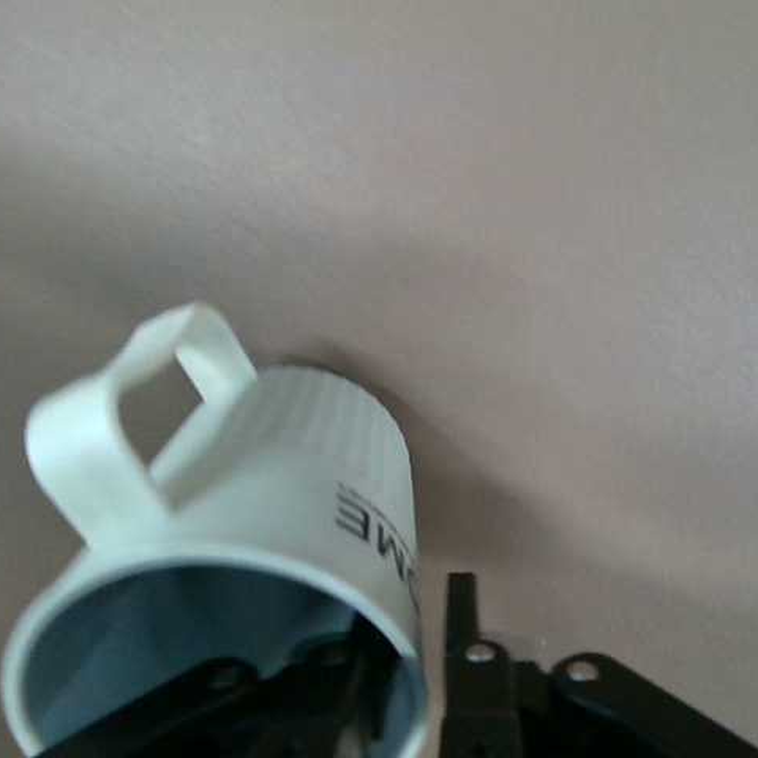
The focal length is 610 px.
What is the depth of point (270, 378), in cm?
19.4
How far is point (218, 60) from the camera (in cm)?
20.1
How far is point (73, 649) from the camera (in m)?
0.124
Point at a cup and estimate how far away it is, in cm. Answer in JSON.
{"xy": [264, 529], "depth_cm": 11.4}
